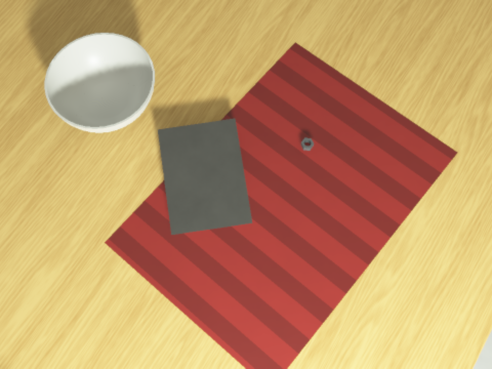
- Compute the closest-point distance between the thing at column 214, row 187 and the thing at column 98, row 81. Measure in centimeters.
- Roughly 3 cm.
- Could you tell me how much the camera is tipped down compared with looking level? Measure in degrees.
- Roughly 69 deg.
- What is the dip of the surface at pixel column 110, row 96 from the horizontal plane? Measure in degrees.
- Roughly 0 deg.
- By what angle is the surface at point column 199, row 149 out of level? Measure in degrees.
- Roughly 8 deg.
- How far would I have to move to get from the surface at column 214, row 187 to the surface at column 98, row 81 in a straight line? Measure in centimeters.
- Roughly 25 cm.
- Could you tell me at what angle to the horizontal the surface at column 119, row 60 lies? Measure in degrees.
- Roughly 51 deg.
